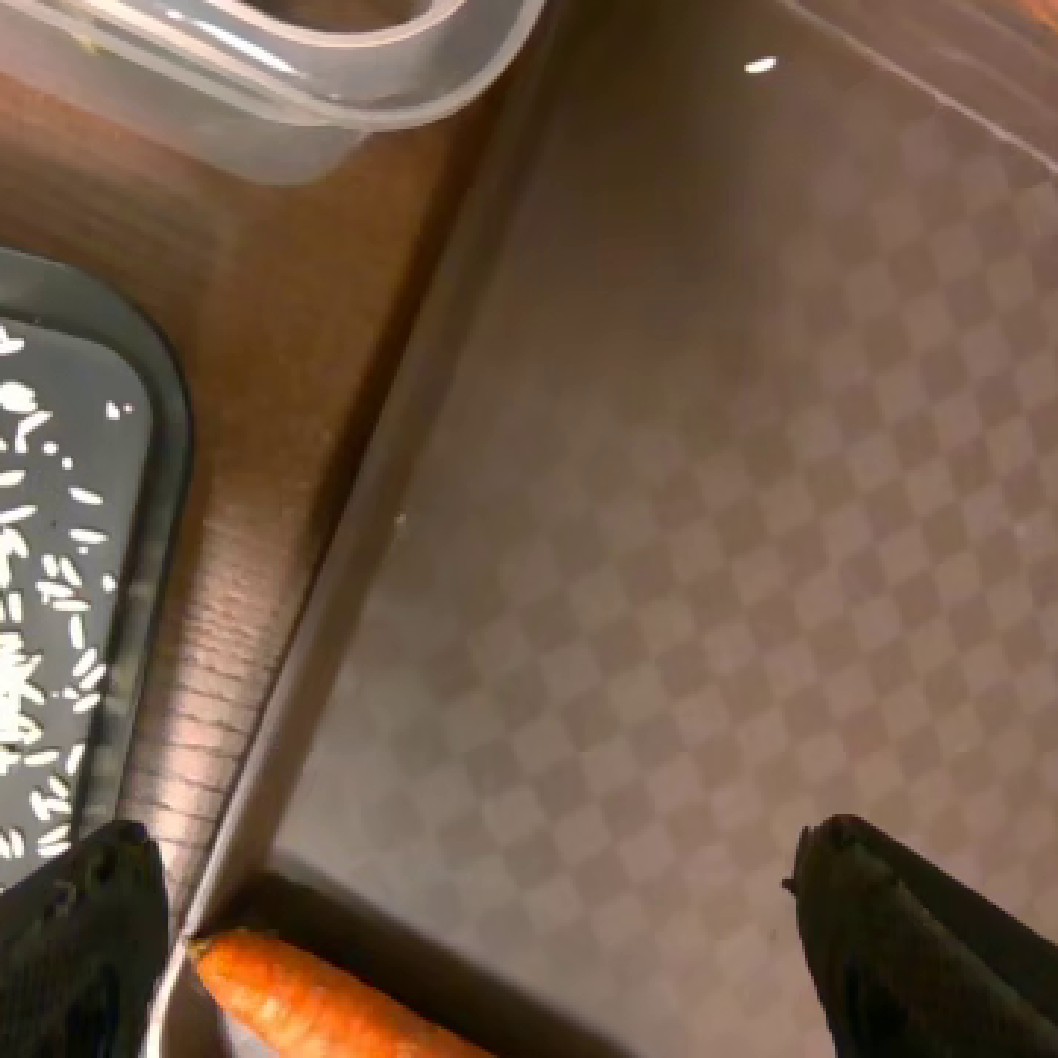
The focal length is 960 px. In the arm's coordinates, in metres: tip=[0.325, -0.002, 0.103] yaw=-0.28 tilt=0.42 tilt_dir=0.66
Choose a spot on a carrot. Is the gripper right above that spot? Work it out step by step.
Carrot: pixel (321, 1009)
Where the gripper would land: (335, 629)
Offset right in the image ~ -0.007 m
Offset up in the image ~ -0.071 m
Image right, in the arm's axes = (cos(yaw), sin(yaw)) = (cos(-0.28), sin(-0.28)) = (0.961, -0.276)
Image up, in the arm's axes = (-sin(yaw), cos(yaw)) = (0.276, 0.961)
Move = offset right * image right + offset up * image up = -0.007 * (0.961, -0.276) + (-0.071) * (0.276, 0.961) = (-0.026, -0.066) m
Goal = tip + move = (0.325, -0.002) + (-0.026, -0.066) = (0.299, -0.068) m
Length of the move = sqrt((-0.026)**2 + (-0.066)**2) = 0.071 m
Lined up (within 0.02 m)? 0.071 >= 0.02, so no
